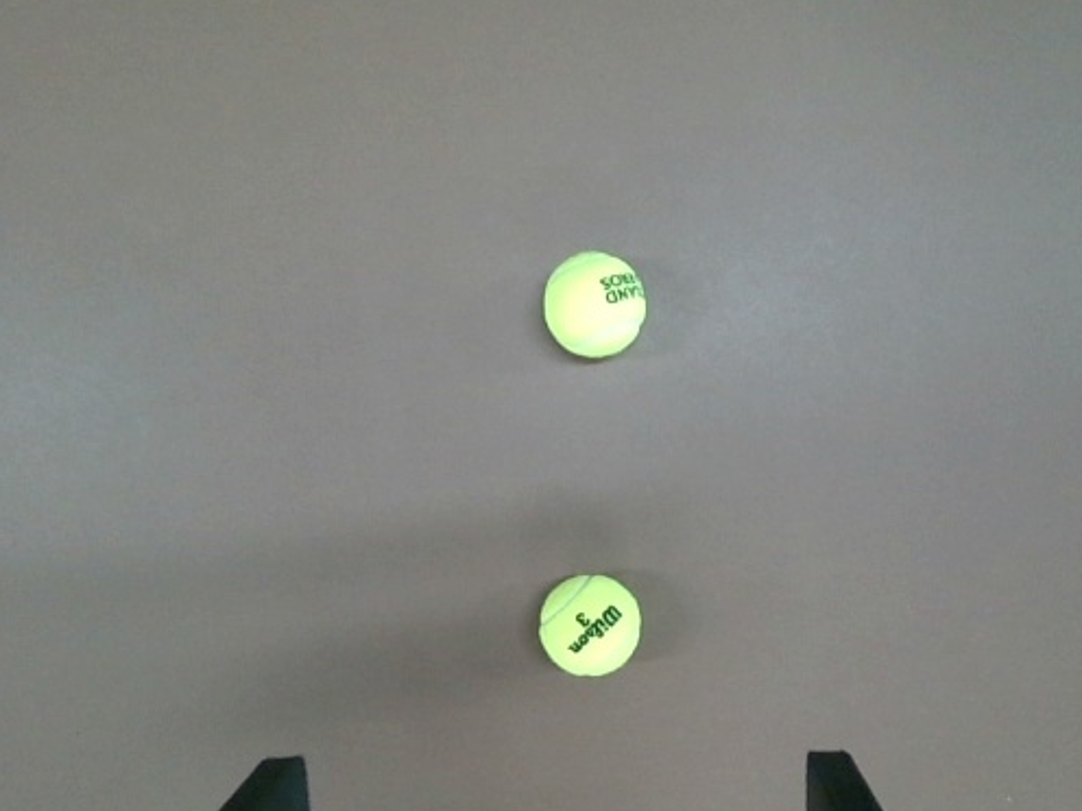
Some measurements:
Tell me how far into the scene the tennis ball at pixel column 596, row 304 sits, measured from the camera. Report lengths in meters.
0.535 m
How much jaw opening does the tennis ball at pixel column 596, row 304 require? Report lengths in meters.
0.066 m
